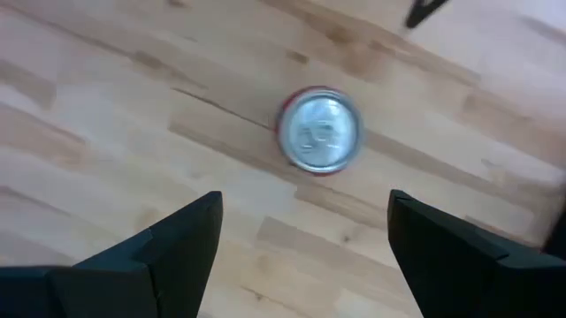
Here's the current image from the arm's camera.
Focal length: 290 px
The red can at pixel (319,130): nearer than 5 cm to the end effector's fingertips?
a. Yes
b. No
b.
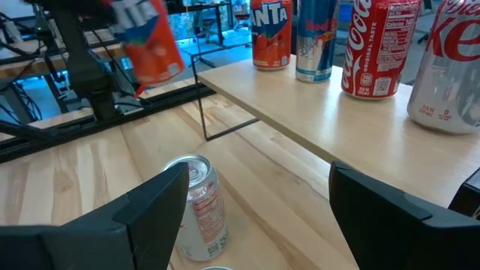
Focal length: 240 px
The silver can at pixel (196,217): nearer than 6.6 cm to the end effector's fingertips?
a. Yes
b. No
b.
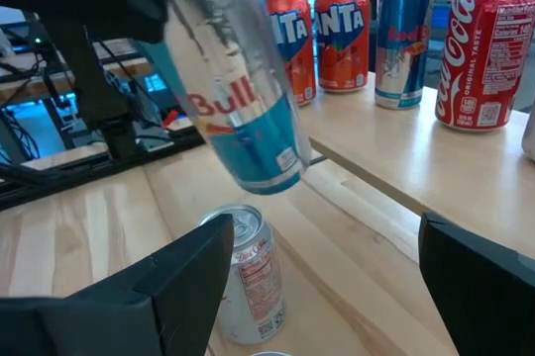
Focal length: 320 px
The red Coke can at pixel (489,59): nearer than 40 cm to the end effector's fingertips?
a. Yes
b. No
a.
